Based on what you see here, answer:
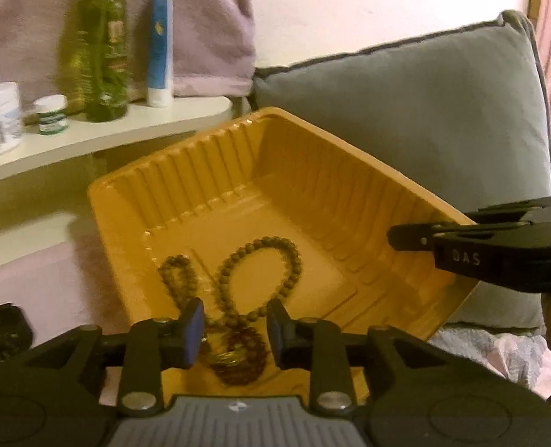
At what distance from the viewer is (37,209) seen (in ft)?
1.021

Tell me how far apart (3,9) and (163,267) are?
11.58 inches

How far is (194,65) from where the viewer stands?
0.355 metres

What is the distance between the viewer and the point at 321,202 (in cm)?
30.7

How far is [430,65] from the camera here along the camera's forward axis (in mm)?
297

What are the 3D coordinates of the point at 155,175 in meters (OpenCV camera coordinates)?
(-0.111, -0.045, 0.292)

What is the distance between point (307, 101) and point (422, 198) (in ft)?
0.669

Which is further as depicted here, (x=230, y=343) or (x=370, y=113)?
(x=370, y=113)

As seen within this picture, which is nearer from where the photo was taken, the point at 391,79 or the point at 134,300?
the point at 134,300

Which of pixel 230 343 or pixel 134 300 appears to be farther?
pixel 230 343

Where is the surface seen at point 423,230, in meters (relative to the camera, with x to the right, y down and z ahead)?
(0.098, 0.005, 0.205)

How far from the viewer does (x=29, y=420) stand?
0.041 meters

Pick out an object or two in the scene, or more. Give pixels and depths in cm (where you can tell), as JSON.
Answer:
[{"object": "brown bead necklace", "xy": [259, 264]}, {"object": "orange plastic tray", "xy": [313, 174], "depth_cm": 30.6}, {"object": "gold clasp", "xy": [230, 358], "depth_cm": 20.8}]

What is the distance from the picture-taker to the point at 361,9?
52.3 centimetres

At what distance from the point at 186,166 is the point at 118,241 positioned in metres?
0.118

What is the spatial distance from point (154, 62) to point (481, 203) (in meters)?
0.365

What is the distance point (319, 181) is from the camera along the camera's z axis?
30.2cm

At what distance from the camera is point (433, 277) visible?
21.8 centimetres
